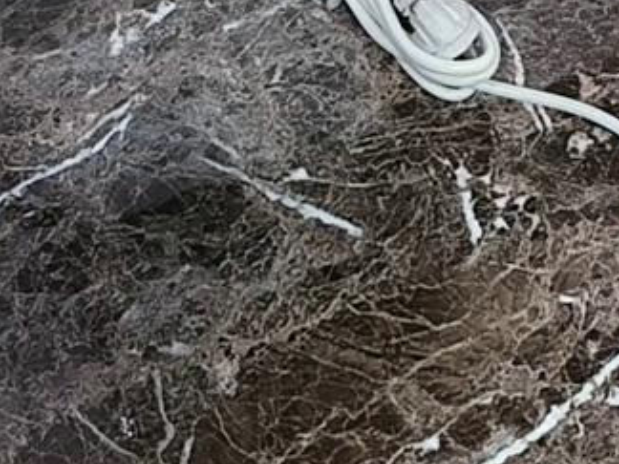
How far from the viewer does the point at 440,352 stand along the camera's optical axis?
11.40 inches

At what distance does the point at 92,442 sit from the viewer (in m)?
0.283

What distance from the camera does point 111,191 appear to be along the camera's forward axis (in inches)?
12.41

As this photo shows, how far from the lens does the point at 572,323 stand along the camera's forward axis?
0.291m

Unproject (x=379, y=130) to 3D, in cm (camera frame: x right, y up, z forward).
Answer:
(3.4, 5.0, 32.0)

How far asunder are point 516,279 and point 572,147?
0.254ft

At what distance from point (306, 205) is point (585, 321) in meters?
0.145

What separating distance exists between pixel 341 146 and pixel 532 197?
0.097 metres

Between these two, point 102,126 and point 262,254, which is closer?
point 262,254

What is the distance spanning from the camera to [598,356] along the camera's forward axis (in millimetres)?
286

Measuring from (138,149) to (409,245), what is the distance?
0.142m

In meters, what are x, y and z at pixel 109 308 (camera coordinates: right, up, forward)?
(-0.095, -0.035, 0.299)

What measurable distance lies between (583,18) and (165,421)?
1.009 ft

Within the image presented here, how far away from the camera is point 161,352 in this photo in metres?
0.293

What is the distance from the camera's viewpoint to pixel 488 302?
0.968ft

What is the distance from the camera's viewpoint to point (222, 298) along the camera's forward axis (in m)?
0.299

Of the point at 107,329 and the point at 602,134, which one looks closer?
the point at 107,329

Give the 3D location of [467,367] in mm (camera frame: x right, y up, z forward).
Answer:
(71, -62, 287)

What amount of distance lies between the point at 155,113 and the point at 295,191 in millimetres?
84

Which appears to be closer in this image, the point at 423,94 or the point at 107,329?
the point at 107,329

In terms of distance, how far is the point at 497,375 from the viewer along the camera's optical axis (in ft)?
0.939
